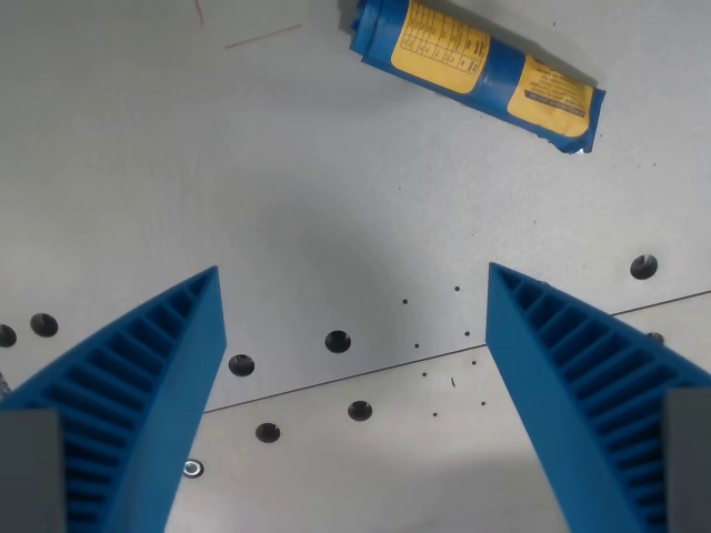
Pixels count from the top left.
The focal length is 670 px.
Depth reading at the spot at [157, 113]? (Unit: centimetres) A rough figure will do. Reply in plain English.
=> The scene depth at the spot at [157, 113] is 40 cm.
So how far away from us is the spot at [1, 182] in this picture? (Unit: centimetres) A rough figure will do. Reply in plain English.
=> The camera sees the spot at [1, 182] at a depth of 42 cm.
At which pixel can you see a grey metal table, and how far away, in centimetres?
=> [167, 167], 41 cm
Estimate the camera's range to the blue bag. (Unit: centimetres) A rough figure will do. Reply in plain English.
=> The distance between the lens and the blue bag is 36 cm.
